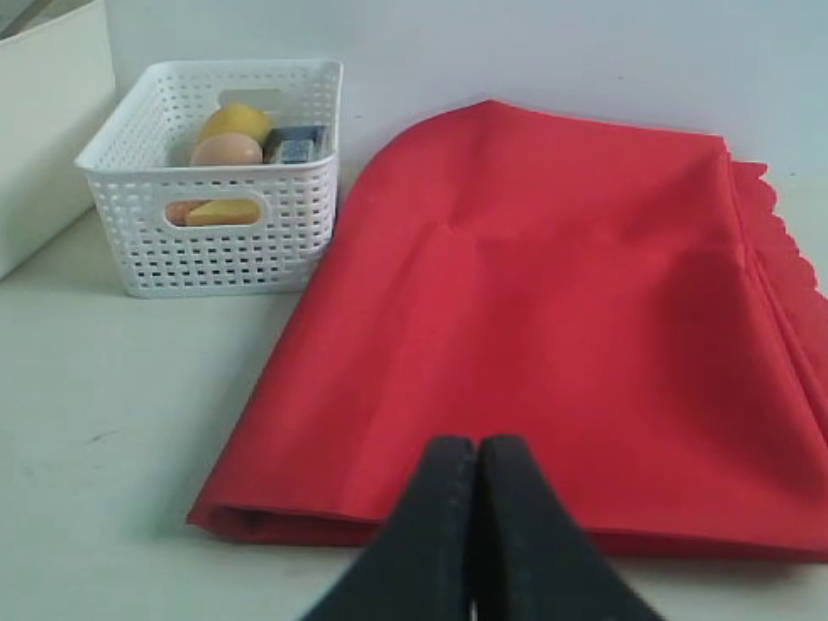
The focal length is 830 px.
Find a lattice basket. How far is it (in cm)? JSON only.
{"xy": [302, 98], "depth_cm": 67.2}
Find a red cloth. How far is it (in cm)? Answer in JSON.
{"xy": [593, 290], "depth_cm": 51.1}
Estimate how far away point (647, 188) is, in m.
0.609
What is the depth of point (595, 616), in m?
0.073
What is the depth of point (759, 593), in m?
0.336
